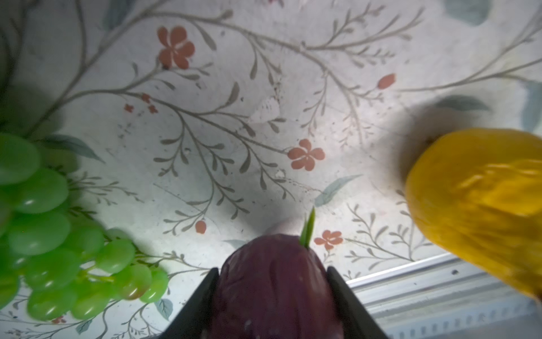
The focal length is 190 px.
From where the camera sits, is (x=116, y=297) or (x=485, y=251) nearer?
(x=485, y=251)

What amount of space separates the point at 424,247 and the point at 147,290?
0.637 feet

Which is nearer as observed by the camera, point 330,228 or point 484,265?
point 484,265

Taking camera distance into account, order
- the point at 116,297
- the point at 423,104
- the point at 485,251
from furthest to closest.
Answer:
the point at 116,297
the point at 423,104
the point at 485,251

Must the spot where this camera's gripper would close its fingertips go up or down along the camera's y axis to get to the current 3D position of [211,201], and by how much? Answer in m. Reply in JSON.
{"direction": "up", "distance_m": 0.033}

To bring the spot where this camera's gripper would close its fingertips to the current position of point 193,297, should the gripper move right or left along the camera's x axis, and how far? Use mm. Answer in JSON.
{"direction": "left", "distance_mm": 29}

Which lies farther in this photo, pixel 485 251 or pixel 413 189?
pixel 413 189

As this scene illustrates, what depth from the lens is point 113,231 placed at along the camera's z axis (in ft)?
0.40

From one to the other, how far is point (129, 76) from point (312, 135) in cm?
8.6

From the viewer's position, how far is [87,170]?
0.10m

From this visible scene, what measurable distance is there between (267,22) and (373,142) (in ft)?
0.24

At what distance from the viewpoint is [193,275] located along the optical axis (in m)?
0.14

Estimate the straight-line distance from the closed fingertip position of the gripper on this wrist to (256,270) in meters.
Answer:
0.03

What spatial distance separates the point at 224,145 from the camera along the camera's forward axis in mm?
98

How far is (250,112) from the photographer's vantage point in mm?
91

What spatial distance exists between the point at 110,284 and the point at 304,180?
13.1 cm

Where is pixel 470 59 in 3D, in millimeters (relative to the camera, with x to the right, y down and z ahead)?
(88, -46, 84)

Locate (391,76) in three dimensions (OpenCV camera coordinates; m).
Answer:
(0.054, -0.039, 0.086)

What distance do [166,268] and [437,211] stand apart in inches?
6.59

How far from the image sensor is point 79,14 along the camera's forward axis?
0.07 meters

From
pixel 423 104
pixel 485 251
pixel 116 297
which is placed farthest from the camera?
pixel 116 297

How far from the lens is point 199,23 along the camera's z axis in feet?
0.24

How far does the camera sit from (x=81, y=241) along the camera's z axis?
4.10 inches

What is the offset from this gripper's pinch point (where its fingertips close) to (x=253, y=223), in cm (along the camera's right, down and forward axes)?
(-1.0, -1.8, 2.9)

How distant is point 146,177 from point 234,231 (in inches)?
2.33

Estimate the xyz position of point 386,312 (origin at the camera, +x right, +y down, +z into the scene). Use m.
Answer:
(0.109, 0.127, 0.181)

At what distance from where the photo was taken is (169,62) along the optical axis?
80mm
